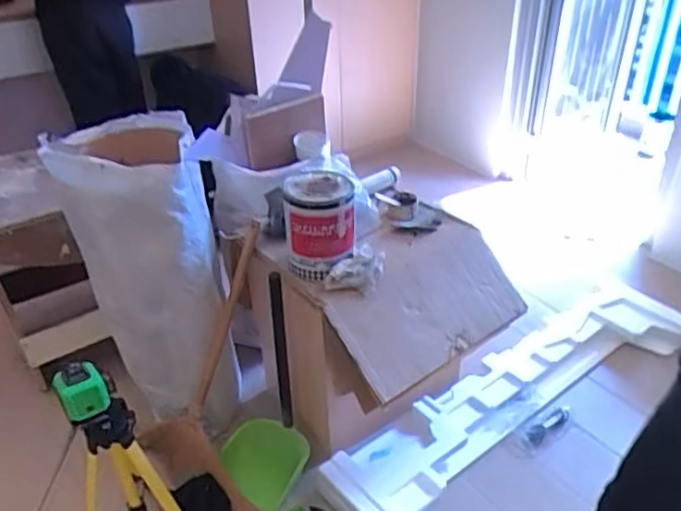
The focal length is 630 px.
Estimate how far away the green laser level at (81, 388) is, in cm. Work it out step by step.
Opposite edges: (70, 362), (95, 416)
Actual span ≈ 11.6 cm
Apparent span = √((95 − 70)² + (416 − 362)²) = 60 px
Distance from the camera = focal length × actual span / apparent span = 630 × 11.6 / 60 = 121.8 cm
